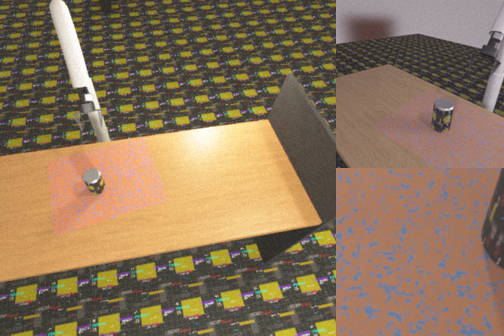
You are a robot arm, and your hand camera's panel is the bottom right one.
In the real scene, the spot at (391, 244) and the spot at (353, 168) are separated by 90 mm, point to point.
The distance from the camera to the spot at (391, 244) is 367 mm.
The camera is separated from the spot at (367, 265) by 356 mm.
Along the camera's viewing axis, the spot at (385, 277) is 352 mm out.
